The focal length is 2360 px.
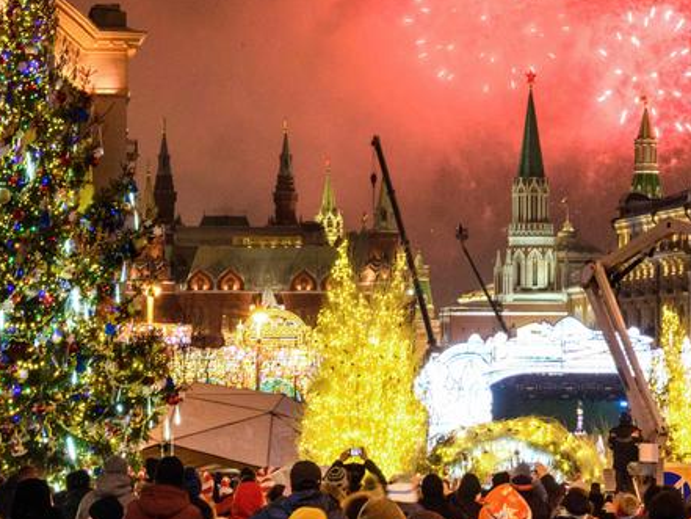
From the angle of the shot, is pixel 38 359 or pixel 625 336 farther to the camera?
pixel 625 336

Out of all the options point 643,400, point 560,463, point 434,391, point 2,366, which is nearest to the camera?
point 2,366

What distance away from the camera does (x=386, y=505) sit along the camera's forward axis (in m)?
9.40

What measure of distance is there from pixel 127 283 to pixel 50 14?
276 cm

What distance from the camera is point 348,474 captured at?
17.5m

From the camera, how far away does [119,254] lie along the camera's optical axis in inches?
903

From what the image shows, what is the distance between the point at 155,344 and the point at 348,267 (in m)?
36.1

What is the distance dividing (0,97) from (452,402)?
138 feet

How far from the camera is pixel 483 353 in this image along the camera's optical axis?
66.6 meters

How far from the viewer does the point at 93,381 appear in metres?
22.6

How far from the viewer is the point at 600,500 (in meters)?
22.2

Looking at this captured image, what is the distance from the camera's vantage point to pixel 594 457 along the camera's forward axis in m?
36.2

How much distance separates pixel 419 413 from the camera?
5051 cm

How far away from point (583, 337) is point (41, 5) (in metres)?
49.0

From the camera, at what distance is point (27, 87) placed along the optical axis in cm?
2261

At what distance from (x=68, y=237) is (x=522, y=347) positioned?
1920 inches

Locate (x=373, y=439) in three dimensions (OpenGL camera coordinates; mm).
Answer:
(585, -3734, -48894)

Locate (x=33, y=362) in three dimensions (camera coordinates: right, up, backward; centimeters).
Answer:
(-294, -97, -2223)

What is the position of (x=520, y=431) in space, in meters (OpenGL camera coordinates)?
(2.66, -2.62, -35.81)

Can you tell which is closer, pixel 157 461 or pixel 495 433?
pixel 157 461

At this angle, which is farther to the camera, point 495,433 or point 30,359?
point 495,433

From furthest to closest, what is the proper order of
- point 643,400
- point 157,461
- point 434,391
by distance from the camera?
point 434,391, point 643,400, point 157,461

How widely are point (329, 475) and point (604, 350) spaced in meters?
56.4
